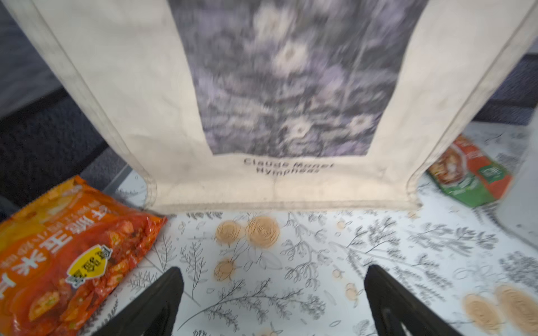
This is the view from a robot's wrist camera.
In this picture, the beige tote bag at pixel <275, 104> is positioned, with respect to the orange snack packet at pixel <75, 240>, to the right.
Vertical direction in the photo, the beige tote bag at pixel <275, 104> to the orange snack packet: down.
